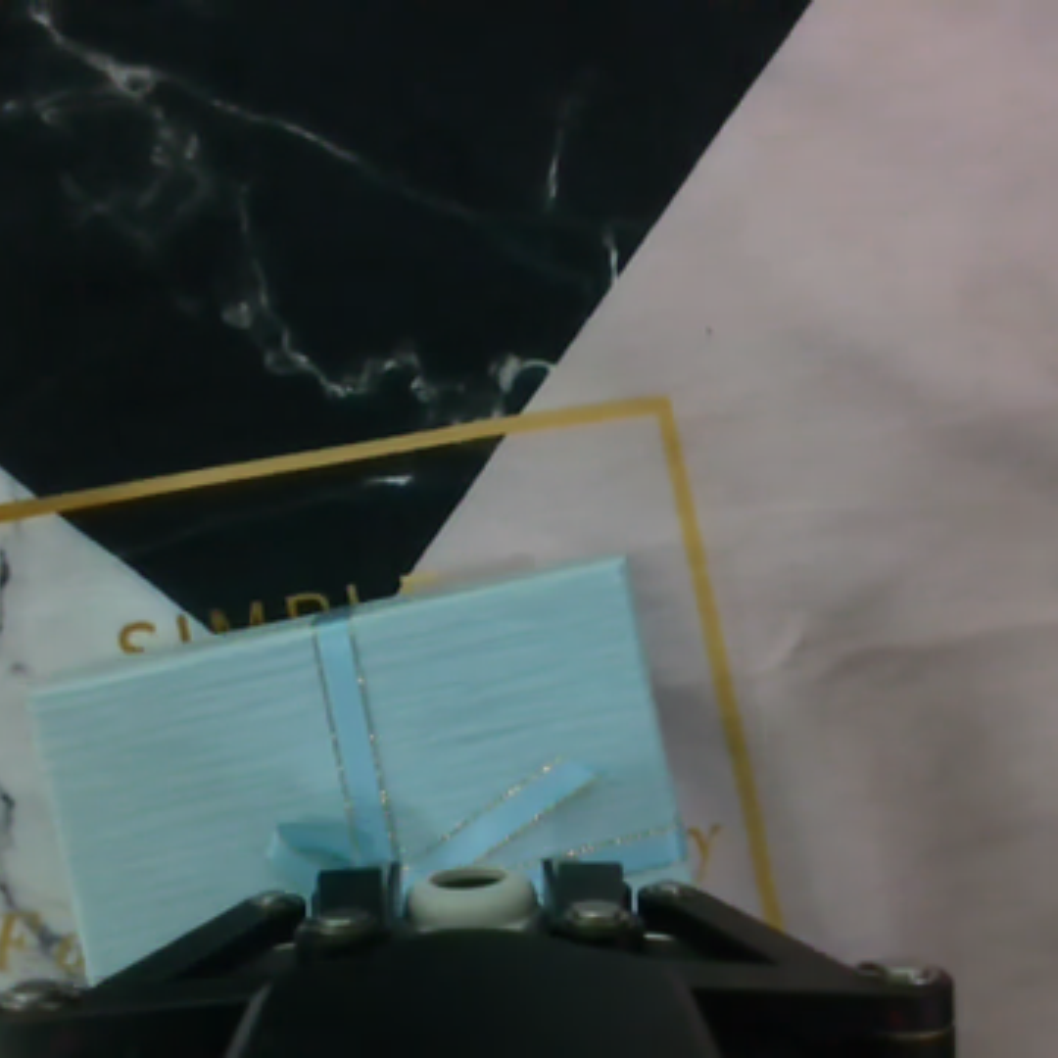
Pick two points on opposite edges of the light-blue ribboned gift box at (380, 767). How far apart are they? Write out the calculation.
True span: about 15.4 cm
Endpoints: (58, 826), (654, 717)
Span in pixels = sqrt((654 - 58)^2 + (826 - 717)^2) = 606 px
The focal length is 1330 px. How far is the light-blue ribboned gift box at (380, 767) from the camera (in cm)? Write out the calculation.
Depth = focal length * true span / span in pixels = 1330 * 15.4 / 606 = 33.8 cm
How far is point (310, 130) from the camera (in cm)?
39.3
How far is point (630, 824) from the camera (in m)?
0.347
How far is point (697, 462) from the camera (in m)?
0.403
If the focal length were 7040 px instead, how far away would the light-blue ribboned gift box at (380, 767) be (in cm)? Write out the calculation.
Depth = focal length * true span / span in pixels = 7040 * 15.4 / 606 = 178.9 cm
